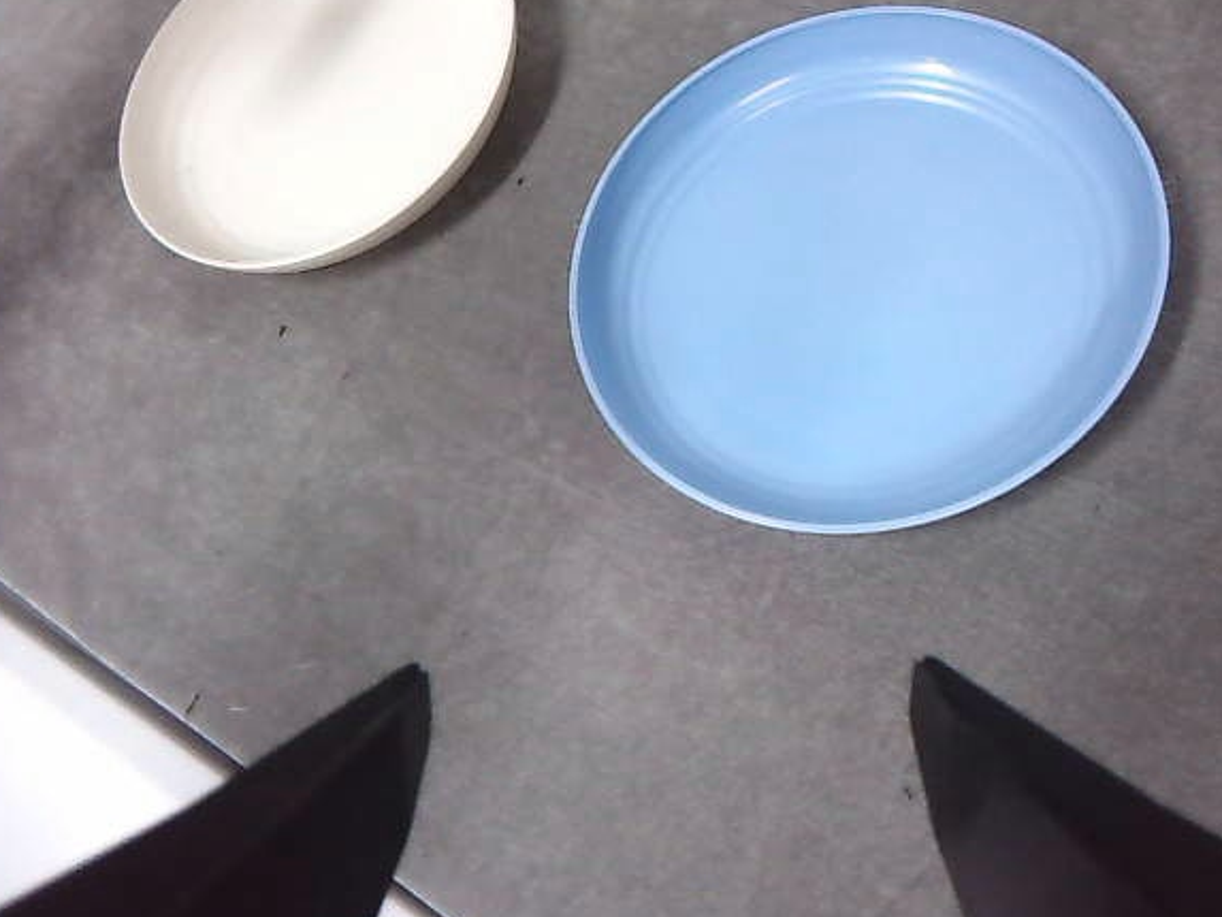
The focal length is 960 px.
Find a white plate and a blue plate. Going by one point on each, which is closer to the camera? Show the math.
White plate: at (323, 97), depth ~ 44.2 cm
Blue plate: at (871, 261), depth ~ 34.8 cm
Compare the depths: 34.8 < 44.2
Answer: blue plate
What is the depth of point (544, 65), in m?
0.426
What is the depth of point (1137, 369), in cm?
31.3
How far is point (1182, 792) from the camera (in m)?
0.271
